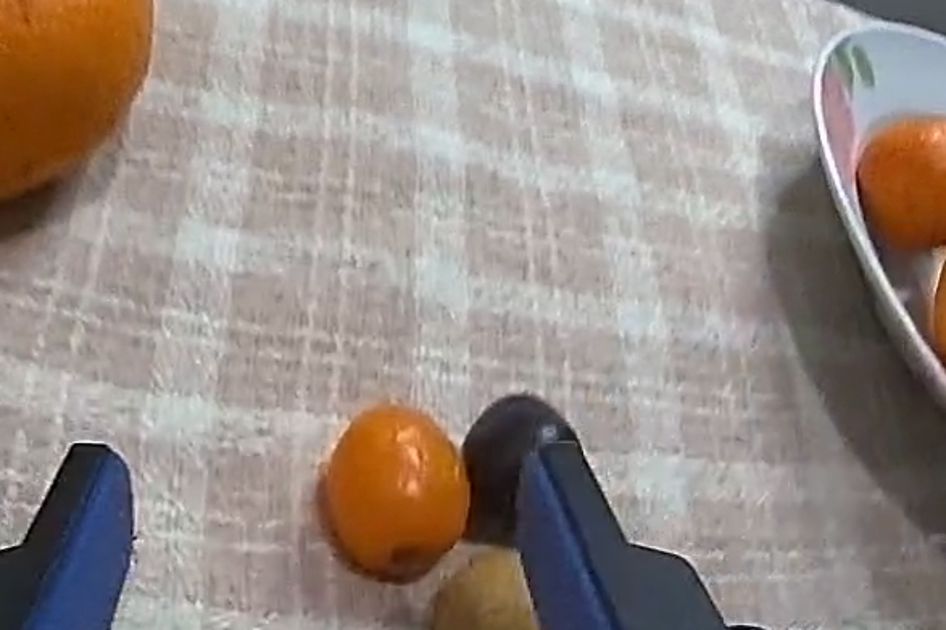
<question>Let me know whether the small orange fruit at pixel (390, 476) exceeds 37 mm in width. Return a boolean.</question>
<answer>False</answer>
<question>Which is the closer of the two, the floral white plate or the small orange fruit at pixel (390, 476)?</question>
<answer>small orange fruit</answer>
